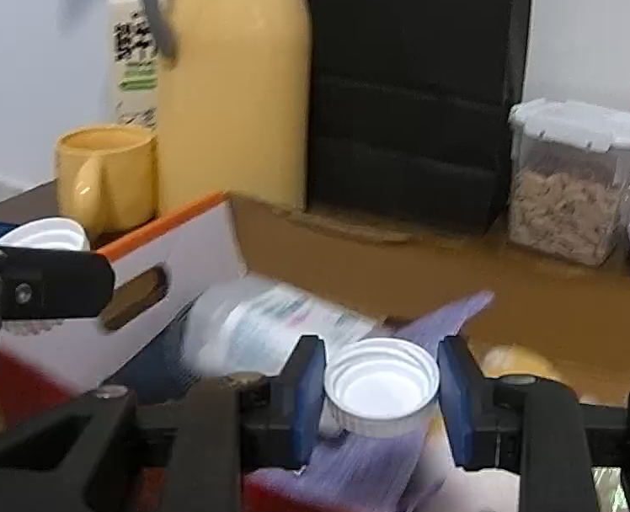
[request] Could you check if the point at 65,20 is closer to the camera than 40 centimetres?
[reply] no
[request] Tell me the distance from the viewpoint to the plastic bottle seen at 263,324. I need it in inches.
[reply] Close to 11.0 inches.
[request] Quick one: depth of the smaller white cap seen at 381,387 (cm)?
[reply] It's roughly 13.1 centimetres from the lens.
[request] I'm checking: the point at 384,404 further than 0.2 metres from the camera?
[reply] no
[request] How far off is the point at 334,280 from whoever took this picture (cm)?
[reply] It's about 43.7 centimetres away.
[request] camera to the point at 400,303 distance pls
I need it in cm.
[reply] I'd say 41.9 centimetres.
